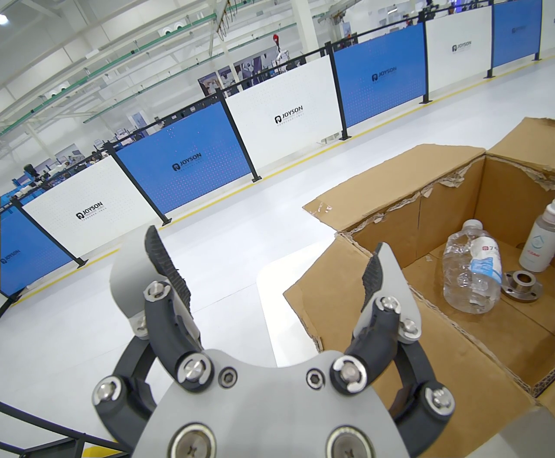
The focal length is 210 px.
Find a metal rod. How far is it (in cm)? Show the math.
Location: (328, 45)
Edge pixels: (329, 41), (345, 139)
Span in pixels = √((345 − 329)² + (139 − 41)²) = 99 px
Real span ≈ 116.6 cm
Depth = focal length × real span ÷ span in pixels = 210 × 116.6 ÷ 99 = 247.3 cm
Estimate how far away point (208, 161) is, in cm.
266.8
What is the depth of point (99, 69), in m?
6.390
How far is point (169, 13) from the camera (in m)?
5.943
